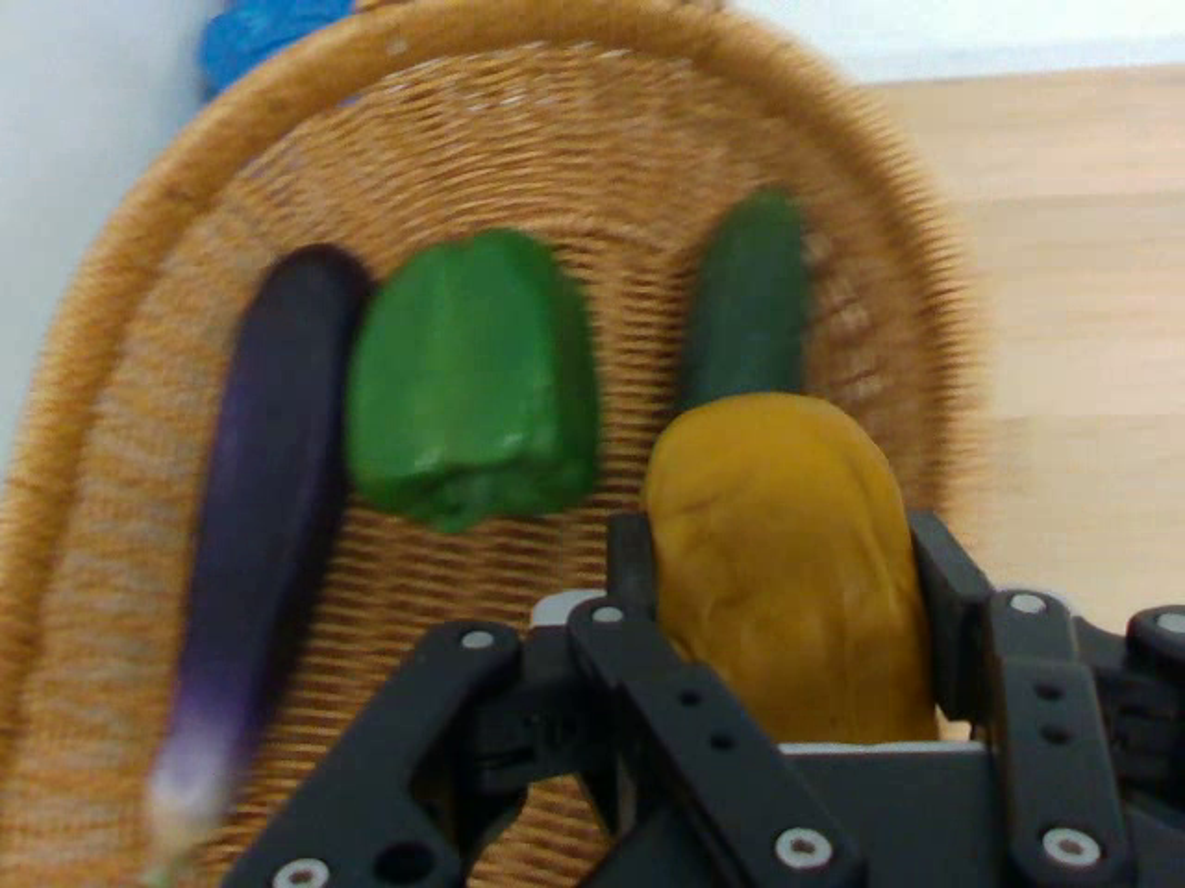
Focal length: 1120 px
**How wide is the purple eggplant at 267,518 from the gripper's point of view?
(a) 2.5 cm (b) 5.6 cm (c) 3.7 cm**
c

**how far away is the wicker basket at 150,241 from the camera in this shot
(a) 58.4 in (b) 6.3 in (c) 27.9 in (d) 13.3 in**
d

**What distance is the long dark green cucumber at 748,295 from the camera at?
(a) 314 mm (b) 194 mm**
a

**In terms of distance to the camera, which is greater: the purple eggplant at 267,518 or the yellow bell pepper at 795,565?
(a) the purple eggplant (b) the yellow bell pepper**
a

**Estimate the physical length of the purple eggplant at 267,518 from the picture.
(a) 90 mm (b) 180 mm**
b

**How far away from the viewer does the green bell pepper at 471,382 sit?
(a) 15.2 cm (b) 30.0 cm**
b

